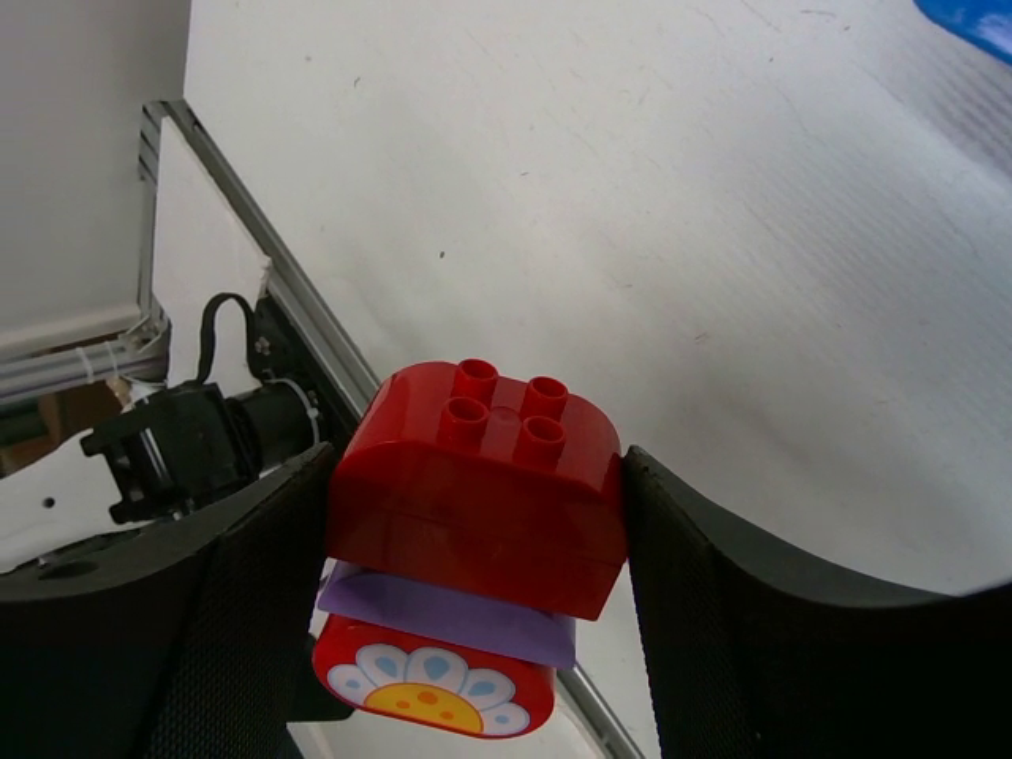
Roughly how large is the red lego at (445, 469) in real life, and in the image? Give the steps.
Real span ≈ 5.7 cm
Opposite edges: (348, 446), (620, 511)
Span in the image = √((620 − 348)² + (511 − 446)²) = 280 px
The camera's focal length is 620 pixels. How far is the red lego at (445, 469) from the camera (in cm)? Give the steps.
Distance = focal length × real span ÷ span in the image = 620 × 5.7 ÷ 280 = 12.6 cm
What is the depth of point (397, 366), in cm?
41.2
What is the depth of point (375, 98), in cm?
35.1
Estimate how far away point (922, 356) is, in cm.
20.1
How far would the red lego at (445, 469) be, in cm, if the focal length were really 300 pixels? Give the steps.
Distance = focal length × real span ÷ span in the image = 300 × 5.7 ÷ 280 = 6.1 cm
